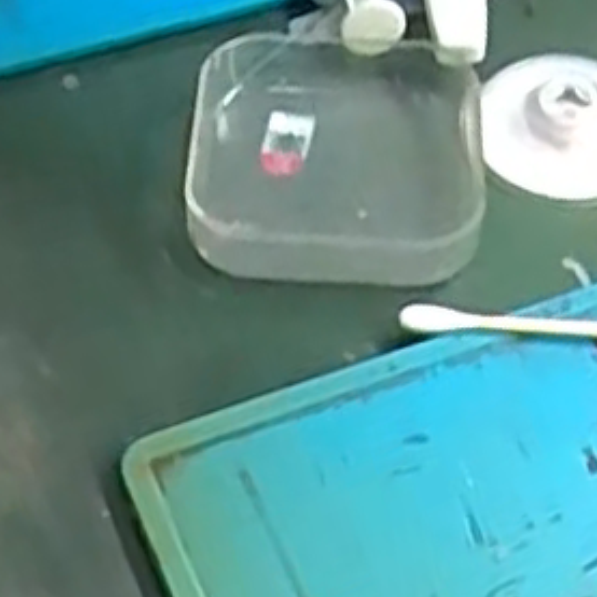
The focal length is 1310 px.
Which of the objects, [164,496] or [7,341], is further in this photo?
[7,341]

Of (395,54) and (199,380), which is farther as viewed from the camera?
(395,54)

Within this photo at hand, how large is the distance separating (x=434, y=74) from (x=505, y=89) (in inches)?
0.66

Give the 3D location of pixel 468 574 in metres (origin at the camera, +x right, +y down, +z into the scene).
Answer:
(0.030, 0.049, 0.233)

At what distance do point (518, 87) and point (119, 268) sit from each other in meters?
0.101

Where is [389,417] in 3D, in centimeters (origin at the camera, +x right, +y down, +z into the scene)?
(1.7, 2.3, 25.3)

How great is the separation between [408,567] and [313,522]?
0.063 ft

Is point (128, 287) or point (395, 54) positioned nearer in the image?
point (128, 287)

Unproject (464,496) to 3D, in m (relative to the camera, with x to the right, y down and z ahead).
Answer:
(0.031, 0.037, 0.242)

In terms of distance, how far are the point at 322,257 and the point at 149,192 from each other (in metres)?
0.042

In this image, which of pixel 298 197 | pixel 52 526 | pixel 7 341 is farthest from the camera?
pixel 298 197

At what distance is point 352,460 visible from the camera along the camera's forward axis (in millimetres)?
246

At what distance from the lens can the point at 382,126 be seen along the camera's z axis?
0.980ft

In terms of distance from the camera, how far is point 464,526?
238 mm

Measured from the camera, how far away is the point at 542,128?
0.297 m

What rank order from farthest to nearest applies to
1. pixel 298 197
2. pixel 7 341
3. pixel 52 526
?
1. pixel 298 197
2. pixel 7 341
3. pixel 52 526

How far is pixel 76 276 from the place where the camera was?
0.273 metres

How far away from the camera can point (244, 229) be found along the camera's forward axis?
11.00 inches

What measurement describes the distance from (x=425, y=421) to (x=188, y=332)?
5.1 cm

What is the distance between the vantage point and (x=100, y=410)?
0.833 feet

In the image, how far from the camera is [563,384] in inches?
10.17

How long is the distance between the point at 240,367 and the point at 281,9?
105 mm

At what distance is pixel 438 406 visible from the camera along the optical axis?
25.5 cm
